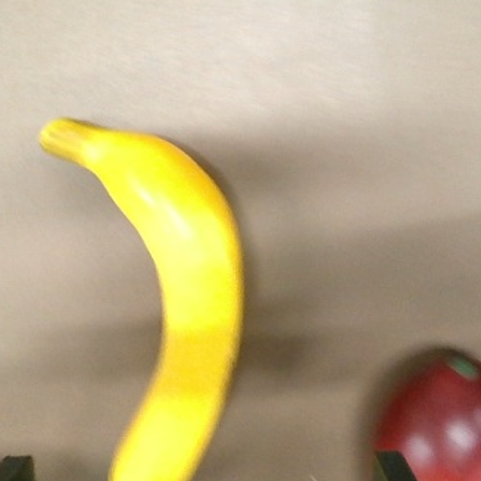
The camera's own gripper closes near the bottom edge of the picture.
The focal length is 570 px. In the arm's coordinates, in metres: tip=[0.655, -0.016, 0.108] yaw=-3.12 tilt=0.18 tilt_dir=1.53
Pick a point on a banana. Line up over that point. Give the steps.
Banana: at (177, 211)
Where the gripper would land: (219, 349)
Gap right in the image ~ -0.016 m
Gap up in the image ~ 0.057 m
Image right, in the arm's axes = (cos(yaw), sin(yaw)) = (cos(-3.12), sin(-3.12)) = (-1.000, -0.022)
Image up, in the arm's axes = (-sin(yaw), cos(yaw)) = (0.022, -1.000)
Move = gap right * image right + gap up * image up = -0.016 * (-1.000, -0.022) + 0.057 * (0.022, -1.000) = (0.017, -0.057) m
Goal = tip + move = (0.655, -0.016) + (0.017, -0.057) = (0.672, -0.073) m
Distance to move = sqrt(0.017**2 + (-0.057)**2) = 0.059 m
Lined up before the move (within 0.02 m)? 0.059 >= 0.02, so no
